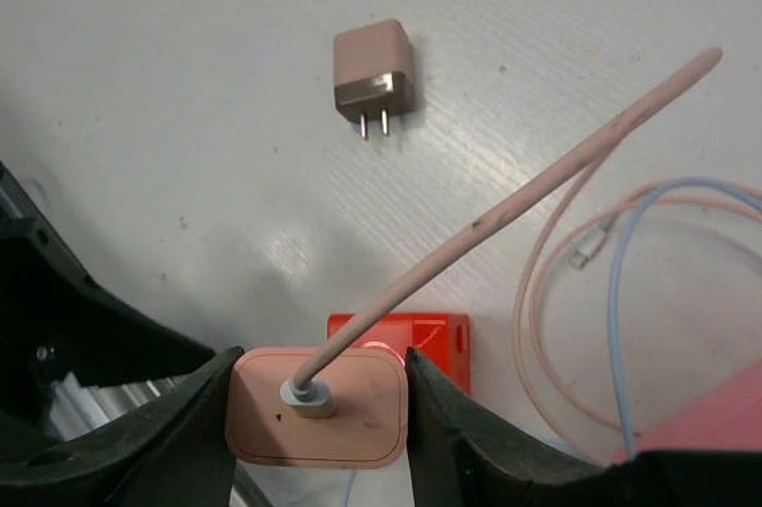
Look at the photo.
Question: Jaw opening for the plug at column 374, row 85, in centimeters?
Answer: around 4.3 cm

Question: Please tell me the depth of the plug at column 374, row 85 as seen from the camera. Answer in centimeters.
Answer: around 28.3 cm

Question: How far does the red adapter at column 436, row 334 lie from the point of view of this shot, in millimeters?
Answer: around 239 mm

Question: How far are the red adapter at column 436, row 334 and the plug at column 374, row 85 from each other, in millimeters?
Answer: around 140 mm

